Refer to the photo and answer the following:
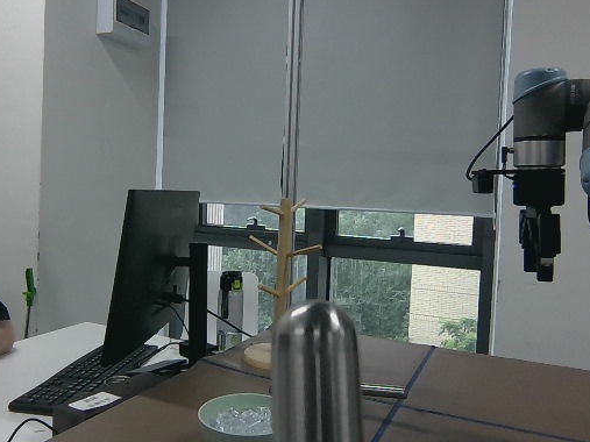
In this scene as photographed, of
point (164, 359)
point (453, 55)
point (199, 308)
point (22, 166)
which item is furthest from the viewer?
point (453, 55)

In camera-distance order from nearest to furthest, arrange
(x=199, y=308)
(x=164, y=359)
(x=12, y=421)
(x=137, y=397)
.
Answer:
(x=137, y=397), (x=12, y=421), (x=199, y=308), (x=164, y=359)

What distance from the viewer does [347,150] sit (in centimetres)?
263.1

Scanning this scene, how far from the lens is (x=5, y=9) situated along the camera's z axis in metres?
2.269

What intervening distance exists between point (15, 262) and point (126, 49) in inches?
46.77

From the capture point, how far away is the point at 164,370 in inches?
47.98

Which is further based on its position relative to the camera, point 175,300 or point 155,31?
point 155,31

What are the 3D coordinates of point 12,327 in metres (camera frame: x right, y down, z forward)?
(-0.749, 0.282, 1.421)

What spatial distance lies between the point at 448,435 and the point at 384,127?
1906 millimetres

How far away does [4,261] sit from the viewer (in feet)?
7.632

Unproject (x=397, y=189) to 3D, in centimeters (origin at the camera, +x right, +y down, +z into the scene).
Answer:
(48.2, -15.1, 256.0)

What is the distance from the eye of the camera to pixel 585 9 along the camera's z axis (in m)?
2.249

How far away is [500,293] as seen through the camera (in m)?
2.360

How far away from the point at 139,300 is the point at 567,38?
6.933 ft

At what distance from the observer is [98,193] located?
2.590 metres

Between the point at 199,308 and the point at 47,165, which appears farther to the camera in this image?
the point at 47,165

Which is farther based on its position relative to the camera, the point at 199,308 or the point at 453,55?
the point at 453,55

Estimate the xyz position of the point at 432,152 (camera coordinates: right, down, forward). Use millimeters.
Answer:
(629, -313, 2495)

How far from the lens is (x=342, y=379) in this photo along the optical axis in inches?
4.87

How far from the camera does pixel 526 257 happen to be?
0.866 metres

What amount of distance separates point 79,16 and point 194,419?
216.8 cm

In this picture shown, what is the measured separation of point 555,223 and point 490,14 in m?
1.894

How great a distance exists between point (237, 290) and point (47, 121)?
4.472 feet
